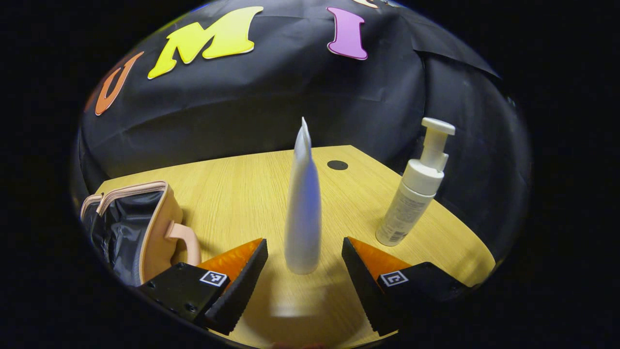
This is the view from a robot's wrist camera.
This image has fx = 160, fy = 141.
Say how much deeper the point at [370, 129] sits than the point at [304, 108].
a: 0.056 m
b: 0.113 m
b
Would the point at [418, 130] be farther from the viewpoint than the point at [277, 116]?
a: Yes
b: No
a
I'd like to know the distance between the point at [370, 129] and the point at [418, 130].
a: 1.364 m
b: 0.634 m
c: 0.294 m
c
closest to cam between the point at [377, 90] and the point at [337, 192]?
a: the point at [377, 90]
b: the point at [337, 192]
b
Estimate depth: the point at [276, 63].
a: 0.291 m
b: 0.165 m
a
